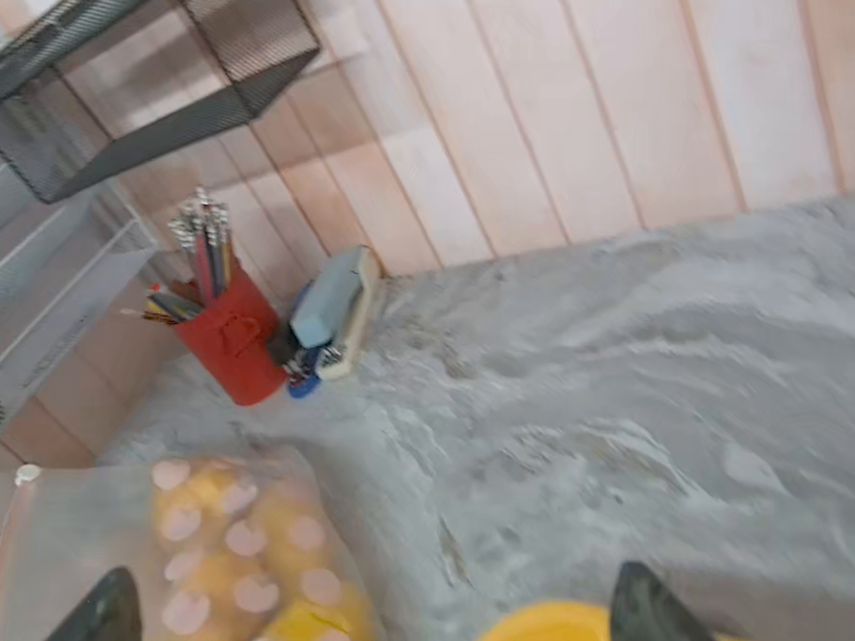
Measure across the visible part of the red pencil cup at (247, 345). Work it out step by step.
True size ≈ 10.8 cm
Opposite edges: (211, 304), (281, 384)
Size in pixels = √((281 - 211)² + (384 - 304)²) = 106 px
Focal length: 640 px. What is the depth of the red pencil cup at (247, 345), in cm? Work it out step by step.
Distance from the camera = focal length × true size / size in pixels = 640 × 10.8 / 106 = 65.2 cm
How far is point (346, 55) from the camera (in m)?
0.605
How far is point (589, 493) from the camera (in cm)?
41.0
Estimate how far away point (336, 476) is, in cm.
54.5
